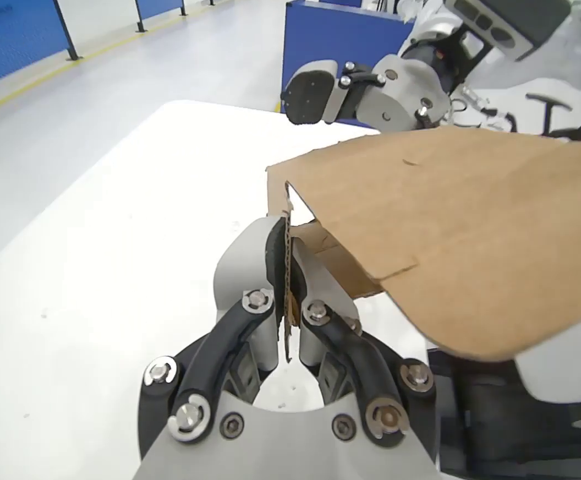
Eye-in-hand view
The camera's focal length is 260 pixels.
the spot at pixel column 368, row 55 or the spot at pixel column 180, row 201 nearer to camera
Answer: The spot at pixel column 180, row 201.
Camera-to-spot at pixel column 271, row 48 range? Answer in centimetres.
Answer: Roughly 345 centimetres.
What's the length of the vector from the spot at pixel column 271, row 48 to the spot at pixel column 368, row 55? Answer in centimetres.
Answer: Roughly 283 centimetres.
Can you see whether the spot at pixel column 14, row 198 or the spot at pixel column 155, row 66 is farther from the camera?
Answer: The spot at pixel column 155, row 66.
